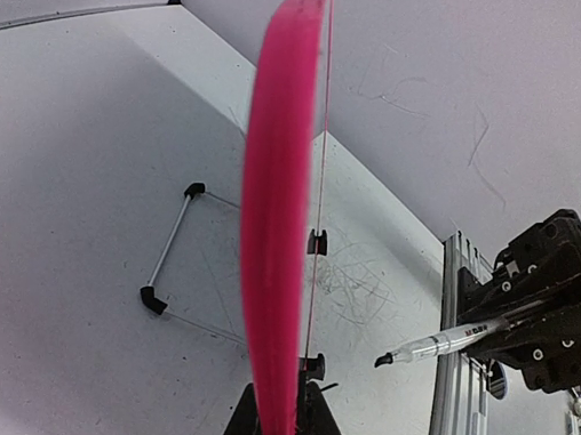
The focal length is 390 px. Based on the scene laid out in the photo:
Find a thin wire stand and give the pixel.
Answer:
[170,235]

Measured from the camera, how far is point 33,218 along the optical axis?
266 mm

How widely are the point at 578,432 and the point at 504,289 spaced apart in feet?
2.75

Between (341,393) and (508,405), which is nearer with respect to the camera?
(341,393)

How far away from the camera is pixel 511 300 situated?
0.17m

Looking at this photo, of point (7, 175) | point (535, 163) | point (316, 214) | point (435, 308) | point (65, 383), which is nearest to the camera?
point (65, 383)

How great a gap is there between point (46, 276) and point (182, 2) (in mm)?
675

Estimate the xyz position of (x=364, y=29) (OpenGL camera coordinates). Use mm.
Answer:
(132, 332, -626)

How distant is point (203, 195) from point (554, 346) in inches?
13.59

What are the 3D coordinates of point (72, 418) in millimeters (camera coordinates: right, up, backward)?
(-141, -134, -205)

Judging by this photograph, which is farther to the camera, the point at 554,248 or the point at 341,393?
the point at 341,393

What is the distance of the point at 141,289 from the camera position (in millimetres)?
296

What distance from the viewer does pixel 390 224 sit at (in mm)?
641

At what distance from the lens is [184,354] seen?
288 mm

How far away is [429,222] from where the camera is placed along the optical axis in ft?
2.49

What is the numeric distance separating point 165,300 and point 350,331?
0.704 ft

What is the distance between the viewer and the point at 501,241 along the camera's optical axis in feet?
2.37

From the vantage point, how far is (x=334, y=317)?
1.377 feet
